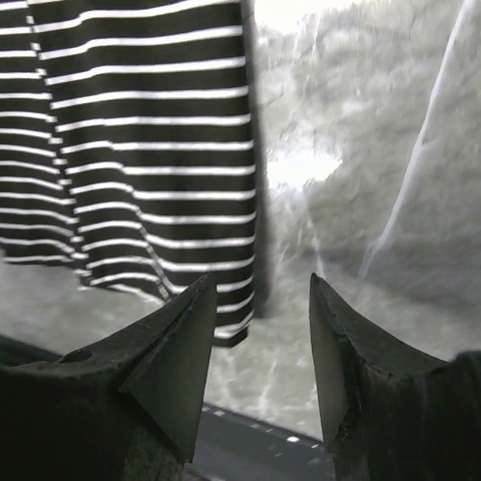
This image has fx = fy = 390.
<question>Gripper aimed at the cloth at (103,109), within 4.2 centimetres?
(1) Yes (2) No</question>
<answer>(2)</answer>
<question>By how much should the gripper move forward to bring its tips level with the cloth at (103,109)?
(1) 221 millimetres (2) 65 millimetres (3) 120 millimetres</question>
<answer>(2)</answer>
